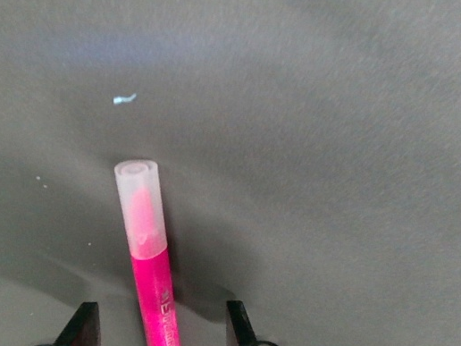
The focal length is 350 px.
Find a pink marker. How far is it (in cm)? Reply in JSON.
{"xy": [138, 176], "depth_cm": 12.7}
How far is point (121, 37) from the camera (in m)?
0.109
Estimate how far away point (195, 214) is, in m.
0.137
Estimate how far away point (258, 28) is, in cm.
10.2
